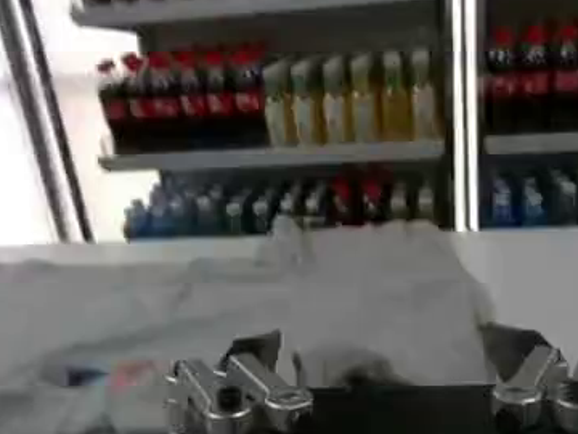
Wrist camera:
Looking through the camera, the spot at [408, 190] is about 1391 millimeters away.
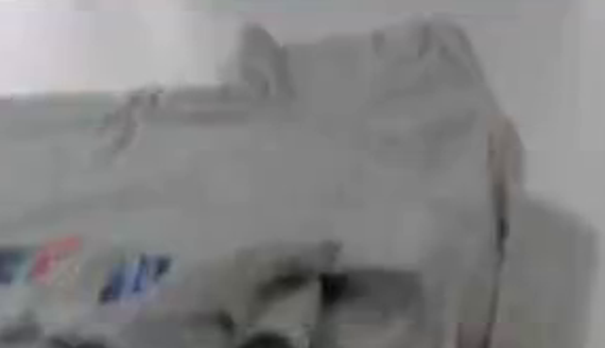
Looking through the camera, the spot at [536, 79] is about 472 millimeters away.
